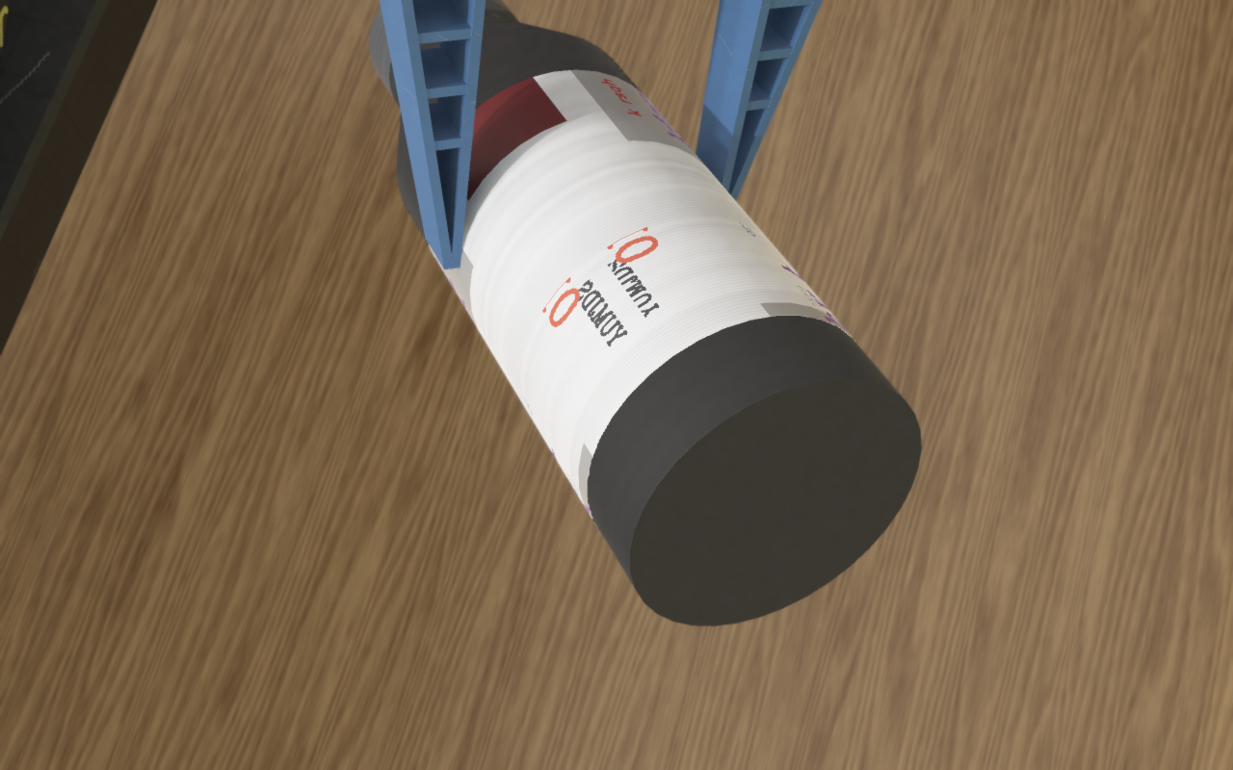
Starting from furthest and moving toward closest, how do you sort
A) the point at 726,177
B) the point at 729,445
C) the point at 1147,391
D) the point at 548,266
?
the point at 1147,391
the point at 726,177
the point at 548,266
the point at 729,445

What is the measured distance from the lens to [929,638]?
4.285 ft

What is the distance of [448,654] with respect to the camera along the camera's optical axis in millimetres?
1287

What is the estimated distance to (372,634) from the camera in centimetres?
129.0

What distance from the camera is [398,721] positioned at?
1.27 metres

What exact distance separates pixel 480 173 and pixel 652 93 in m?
1.19

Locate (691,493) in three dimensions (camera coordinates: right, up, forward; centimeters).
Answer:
(1.0, -1.5, 22.7)

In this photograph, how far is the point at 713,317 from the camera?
0.23m

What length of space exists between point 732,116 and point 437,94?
0.06 metres

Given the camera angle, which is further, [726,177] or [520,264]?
[726,177]

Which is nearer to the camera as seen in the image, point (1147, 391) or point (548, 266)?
point (548, 266)

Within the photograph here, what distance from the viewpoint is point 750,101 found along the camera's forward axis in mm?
278

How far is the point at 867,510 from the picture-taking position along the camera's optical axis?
24.9cm

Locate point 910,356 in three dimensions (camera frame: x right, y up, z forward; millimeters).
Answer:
(250, 24, 1378)

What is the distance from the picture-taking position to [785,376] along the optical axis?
0.22 metres

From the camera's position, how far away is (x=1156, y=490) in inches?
53.18

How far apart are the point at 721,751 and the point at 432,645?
24.4cm

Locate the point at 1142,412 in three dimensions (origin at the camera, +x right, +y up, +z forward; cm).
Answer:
(44.5, -2.3, 137.1)

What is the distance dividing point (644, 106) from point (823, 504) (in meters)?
0.08

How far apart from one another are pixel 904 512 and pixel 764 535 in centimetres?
111.9

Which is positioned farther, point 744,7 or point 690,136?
point 690,136

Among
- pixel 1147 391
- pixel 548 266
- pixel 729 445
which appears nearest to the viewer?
pixel 729 445

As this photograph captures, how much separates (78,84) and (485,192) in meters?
0.17
